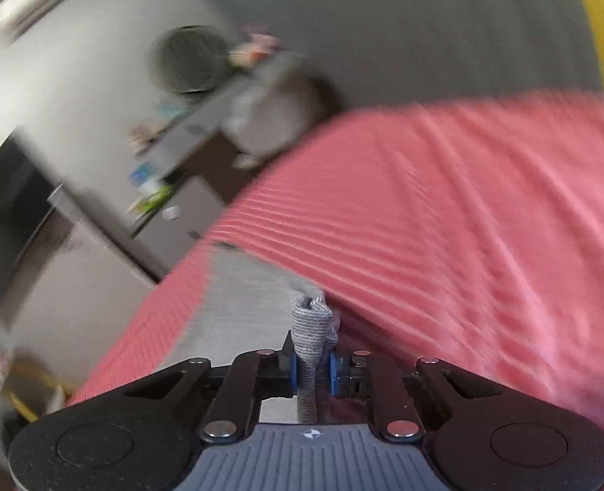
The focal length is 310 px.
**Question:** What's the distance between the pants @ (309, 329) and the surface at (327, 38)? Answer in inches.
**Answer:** roughly 51.9 inches

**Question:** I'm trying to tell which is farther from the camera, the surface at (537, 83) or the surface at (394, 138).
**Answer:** the surface at (537, 83)

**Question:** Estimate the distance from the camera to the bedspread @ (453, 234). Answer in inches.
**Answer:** roughly 10.2 inches

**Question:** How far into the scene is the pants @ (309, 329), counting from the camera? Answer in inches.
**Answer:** roughly 4.2 inches

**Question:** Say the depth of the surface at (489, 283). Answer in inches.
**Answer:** roughly 8.0 inches

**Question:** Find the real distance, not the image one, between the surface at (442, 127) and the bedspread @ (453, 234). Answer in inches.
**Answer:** roughly 9.2 inches

